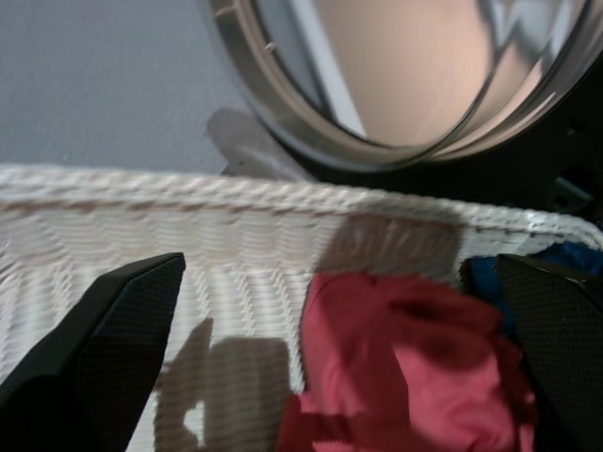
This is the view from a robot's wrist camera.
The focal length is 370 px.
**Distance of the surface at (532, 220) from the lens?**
around 21cm

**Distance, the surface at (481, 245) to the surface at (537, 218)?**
around 4cm

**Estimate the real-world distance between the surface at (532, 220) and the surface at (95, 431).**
around 22cm

